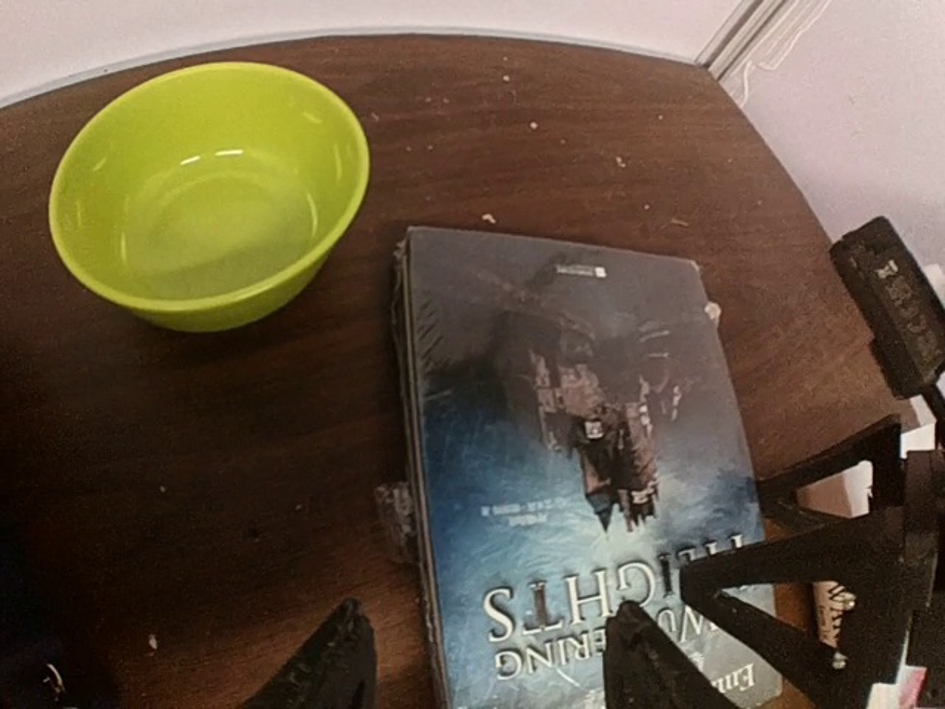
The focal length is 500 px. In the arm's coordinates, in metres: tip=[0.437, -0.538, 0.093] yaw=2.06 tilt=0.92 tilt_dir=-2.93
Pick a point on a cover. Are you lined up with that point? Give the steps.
Cover: pixel (578, 442)
Going straight down, the gripper lands at: (431, 615)
Gap right in the image ≈ 0.051 m
Gap up in the image ≈ 0.060 m
Image right, in the arm's axes = (cos(yaw), sin(yaw)) = (cos(2.06), sin(2.06)) = (-0.470, 0.883)
Image up, in the arm's axes = (-sin(yaw), cos(yaw)) = (-0.883, -0.470)
Move = gap right × image right + gap up × image up = 0.051 × (-0.470, 0.883) + 0.060 × (-0.883, -0.470) = (-0.077, 0.017) m
New position = tip + move = (0.437, -0.538) + (-0.077, 0.017) = (0.360, -0.521) m
Distance to move = √((-0.077)² + 0.017²) = 0.079 m
Lined up (within 0.02 m)? 0.079 ≥ 0.02, so no
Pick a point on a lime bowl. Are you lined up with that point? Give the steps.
Lime bowl: pixel (207, 185)
Going straight down, the gripper lands at: (431, 615)
Gap right in the image ≈ -0.106 m
Gap up in the image ≈ 0.156 m
Image right, in the arm's axes = (cos(yaw), sin(yaw)) = (cos(2.06), sin(2.06)) = (-0.470, 0.883)
Image up, in the arm's axes = (-sin(yaw), cos(yaw)) = (-0.883, -0.470)
Move = gap right × image right + gap up × image up = -0.106 × (-0.470, 0.883) + 0.156 × (-0.883, -0.470) = (-0.088, -0.167) m
New position = tip + move = (0.437, -0.538) + (-0.088, -0.167) = (0.349, -0.705) m
Distance to move = √((-0.088)² + (-0.167)²) = 0.189 m
Lined up (within 0.02 m)? 0.189 ≥ 0.02, so no
